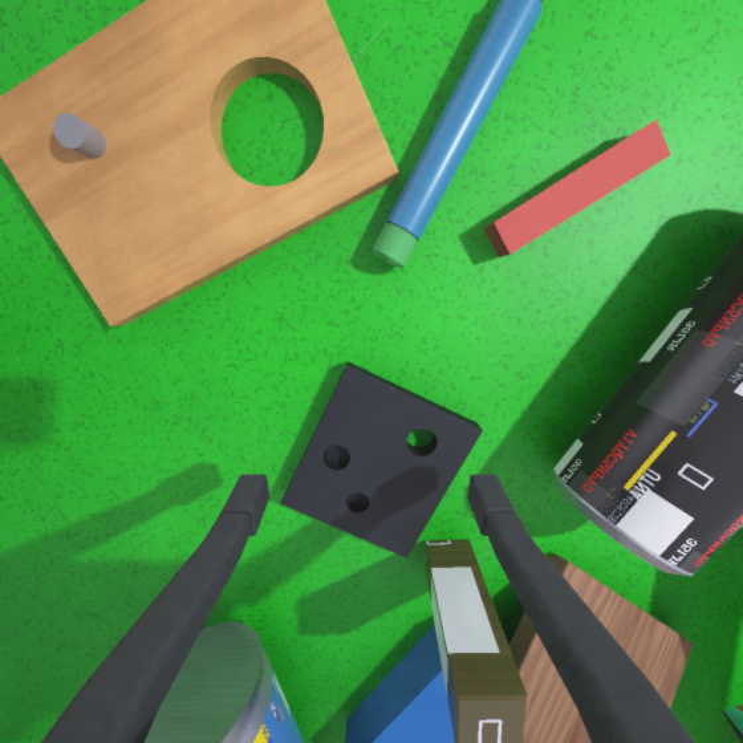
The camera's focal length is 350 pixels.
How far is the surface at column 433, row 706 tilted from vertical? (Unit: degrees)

90

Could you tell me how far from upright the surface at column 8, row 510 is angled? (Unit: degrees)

90

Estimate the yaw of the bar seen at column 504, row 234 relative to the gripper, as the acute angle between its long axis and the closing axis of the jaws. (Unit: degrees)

32

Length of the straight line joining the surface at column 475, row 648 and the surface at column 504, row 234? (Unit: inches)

6

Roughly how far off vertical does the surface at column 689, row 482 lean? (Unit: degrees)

63

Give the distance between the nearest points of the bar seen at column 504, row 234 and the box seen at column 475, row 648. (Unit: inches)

5

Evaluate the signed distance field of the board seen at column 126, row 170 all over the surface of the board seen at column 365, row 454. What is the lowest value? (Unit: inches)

2

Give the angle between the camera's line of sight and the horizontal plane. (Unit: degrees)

77

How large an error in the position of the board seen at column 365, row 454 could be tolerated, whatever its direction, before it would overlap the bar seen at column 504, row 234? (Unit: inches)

3

